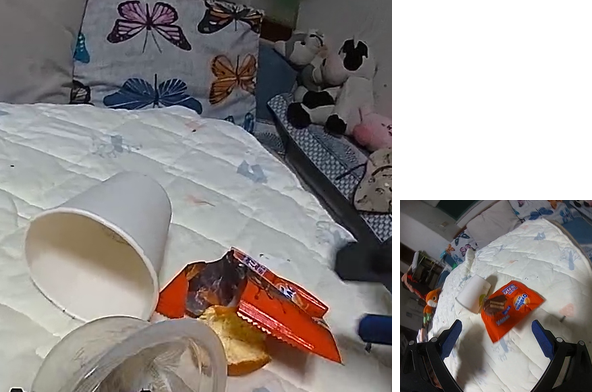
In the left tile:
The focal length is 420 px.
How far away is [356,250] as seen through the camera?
0.565 ft

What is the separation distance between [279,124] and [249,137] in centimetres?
88.1

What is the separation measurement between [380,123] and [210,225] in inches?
41.25

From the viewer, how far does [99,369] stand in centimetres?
8.9

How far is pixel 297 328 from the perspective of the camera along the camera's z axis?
0.672 ft

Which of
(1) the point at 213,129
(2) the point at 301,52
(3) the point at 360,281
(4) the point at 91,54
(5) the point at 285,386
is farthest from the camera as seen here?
(2) the point at 301,52

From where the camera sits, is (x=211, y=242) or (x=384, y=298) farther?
(x=384, y=298)

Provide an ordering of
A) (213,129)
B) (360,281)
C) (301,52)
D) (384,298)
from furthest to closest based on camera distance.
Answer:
(301,52) > (213,129) > (384,298) > (360,281)

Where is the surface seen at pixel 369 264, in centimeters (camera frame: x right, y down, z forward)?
(7.5, 2.4, 16.5)

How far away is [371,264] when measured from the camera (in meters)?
0.17

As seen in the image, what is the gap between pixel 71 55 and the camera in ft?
3.23

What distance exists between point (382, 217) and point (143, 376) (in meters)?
1.04

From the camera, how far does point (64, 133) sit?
0.40 m

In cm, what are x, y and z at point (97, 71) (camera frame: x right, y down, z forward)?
(-23.0, -32.4, 101.5)

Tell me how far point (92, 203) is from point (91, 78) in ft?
2.92

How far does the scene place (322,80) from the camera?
1325 mm

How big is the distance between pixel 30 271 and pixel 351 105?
1.22m

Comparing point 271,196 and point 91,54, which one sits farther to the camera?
point 91,54

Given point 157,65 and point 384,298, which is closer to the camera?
point 384,298

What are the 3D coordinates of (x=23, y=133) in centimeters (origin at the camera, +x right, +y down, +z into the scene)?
(-16.0, -6.5, 37.4)

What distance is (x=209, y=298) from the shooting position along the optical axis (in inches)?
9.07

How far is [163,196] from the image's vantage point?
25.9 centimetres

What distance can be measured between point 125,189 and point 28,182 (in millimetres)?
116
